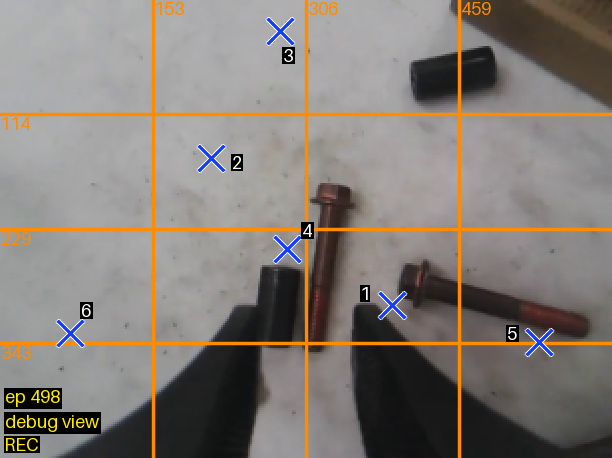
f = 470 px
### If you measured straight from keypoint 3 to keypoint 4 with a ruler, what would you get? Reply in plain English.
The 3D distance between keypoint 3 and keypoint 4 comes to 10.9 cm.

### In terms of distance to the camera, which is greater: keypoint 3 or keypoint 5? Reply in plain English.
As for keypoint 3 and keypoint 5, the farther away is keypoint 3.

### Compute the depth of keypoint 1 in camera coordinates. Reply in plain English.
Along the camera's viewing axis, keypoint 1 is 20.9 cm out.

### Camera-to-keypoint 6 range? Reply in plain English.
The range from the camera to keypoint 6 is 23.4 cm.

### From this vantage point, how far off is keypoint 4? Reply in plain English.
Seen from the camera, keypoint 4 lies at a depth of 22.0 cm.

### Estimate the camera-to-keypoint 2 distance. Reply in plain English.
The camera sees keypoint 2 at a depth of 23.3 cm.

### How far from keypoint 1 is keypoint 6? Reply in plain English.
In the real scene, keypoint 6 and keypoint 1 are separated by 15.8 cm, point to point.

